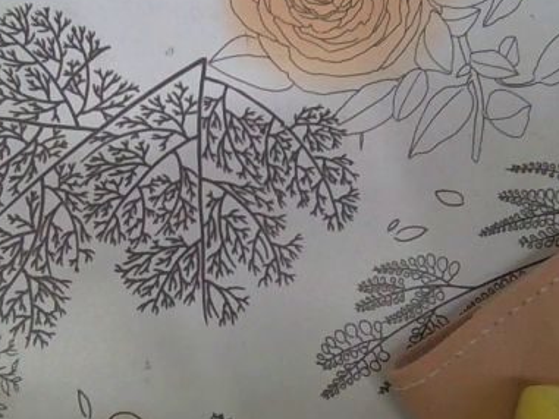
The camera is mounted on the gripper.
Query: What's the depth to the point at 511,68? Report lengths in mm. Digits only.
Result: 115
Query: please estimate depth for the point at 495,290
Report lengths in mm. Digits only.
Result: 110
Query: I need to know if the point at 415,257 is closer than 70 mm to the camera.
Result: No
Query: Find the depth of the point at 33,229. Report lengths in mm. Digits only.
Result: 96
Query: How far does the point at 84,243 lie from the point of view of this shot? Report lengths in mm. Digits only.
Result: 98
Query: The point at 495,290 and the point at 511,68: distance? Report lengths in mm. Digits only.
Result: 43
Query: So how far is the point at 84,243 from the point at 33,229? Report lengths in mm. Digits only.
Result: 9
